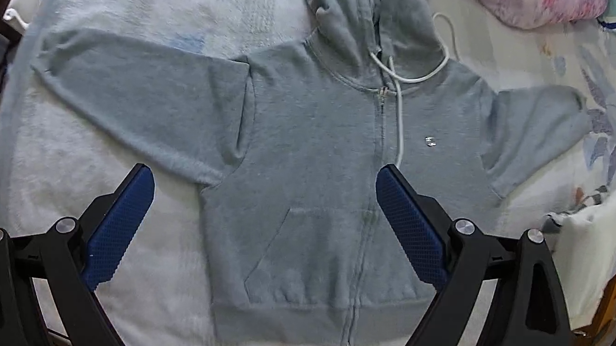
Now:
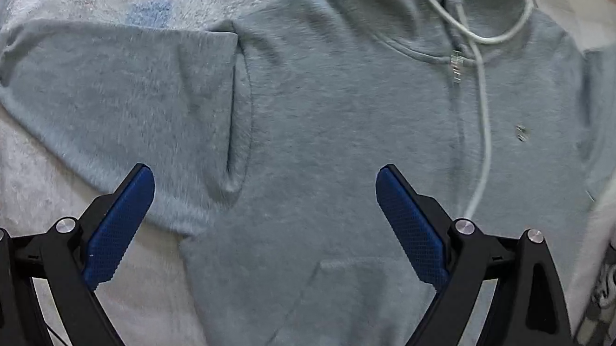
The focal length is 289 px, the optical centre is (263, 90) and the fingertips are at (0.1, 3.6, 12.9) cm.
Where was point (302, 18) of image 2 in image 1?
[289, 59]
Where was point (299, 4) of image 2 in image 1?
[288, 50]
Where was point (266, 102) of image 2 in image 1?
[263, 106]
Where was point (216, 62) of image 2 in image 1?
[235, 80]
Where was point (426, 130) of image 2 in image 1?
[359, 132]
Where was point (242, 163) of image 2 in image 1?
[246, 141]
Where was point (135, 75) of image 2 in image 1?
[177, 82]
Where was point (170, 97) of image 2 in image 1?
[202, 98]
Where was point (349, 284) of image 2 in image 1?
[308, 225]
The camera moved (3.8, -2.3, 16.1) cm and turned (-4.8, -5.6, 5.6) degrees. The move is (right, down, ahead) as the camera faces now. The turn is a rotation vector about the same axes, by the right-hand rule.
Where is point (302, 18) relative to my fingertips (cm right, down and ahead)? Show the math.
In image 1: (289, 59)
Lens distortion: too large to triangulate
Depth ≈ 25.3 cm
Right of the camera ≈ 3.6 cm
Down from the camera ≈ -6.5 cm
Offset = (right, down, depth) - fingertips = (3.6, -6.5, 25.3) - (0.1, 3.6, 12.9) = (3.5, -10.1, 12.4) cm
Would the fingertips close on that exact spot? no
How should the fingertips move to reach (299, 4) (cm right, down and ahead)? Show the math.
In image 1: (288, 50)
Lens distortion: too large to triangulate
Depth ≈ 25.6 cm
Right of the camera ≈ 3.3 cm
Down from the camera ≈ -8.0 cm
Offset = (right, down, depth) - fingertips = (3.3, -8.0, 25.6) - (0.1, 3.6, 12.9) = (3.2, -11.6, 12.7) cm
Would the fingertips close on that exact spot? no
